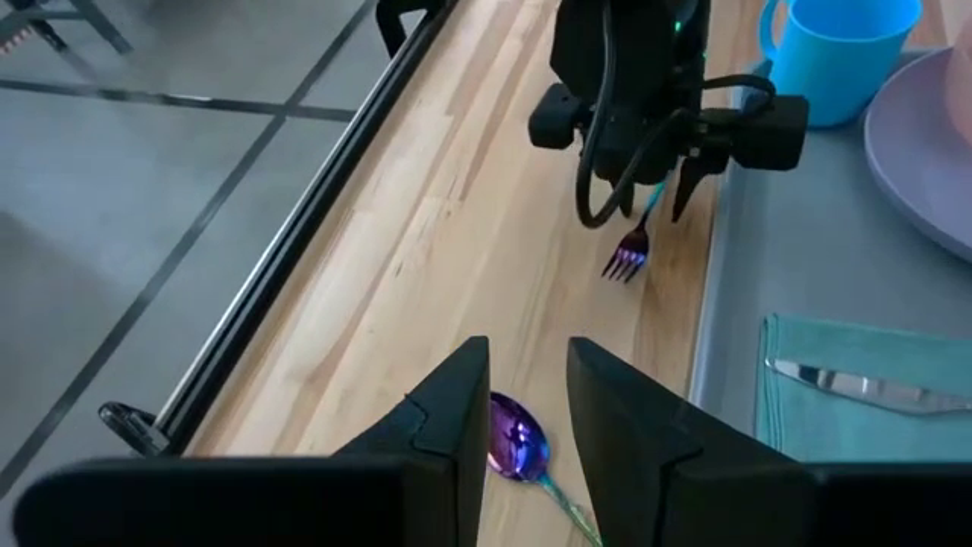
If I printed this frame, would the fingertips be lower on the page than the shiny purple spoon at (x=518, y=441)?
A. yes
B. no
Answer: B. no
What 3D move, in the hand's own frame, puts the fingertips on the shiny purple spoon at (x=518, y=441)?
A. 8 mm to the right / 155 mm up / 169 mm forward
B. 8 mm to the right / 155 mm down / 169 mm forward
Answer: B. 8 mm to the right / 155 mm down / 169 mm forward
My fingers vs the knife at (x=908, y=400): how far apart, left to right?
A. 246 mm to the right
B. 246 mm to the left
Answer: A. 246 mm to the right
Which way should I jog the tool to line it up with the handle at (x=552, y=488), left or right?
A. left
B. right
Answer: B. right
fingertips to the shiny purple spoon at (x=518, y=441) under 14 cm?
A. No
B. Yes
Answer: A. No
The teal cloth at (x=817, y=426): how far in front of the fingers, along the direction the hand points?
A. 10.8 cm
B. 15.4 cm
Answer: B. 15.4 cm
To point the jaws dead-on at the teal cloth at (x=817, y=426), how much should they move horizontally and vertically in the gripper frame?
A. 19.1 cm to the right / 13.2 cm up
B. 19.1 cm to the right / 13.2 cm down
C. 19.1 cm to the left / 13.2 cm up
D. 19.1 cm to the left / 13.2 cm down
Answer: B. 19.1 cm to the right / 13.2 cm down
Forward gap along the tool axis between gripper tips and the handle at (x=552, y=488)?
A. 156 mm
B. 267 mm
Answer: A. 156 mm
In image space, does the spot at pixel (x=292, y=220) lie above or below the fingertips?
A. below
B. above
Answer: B. above
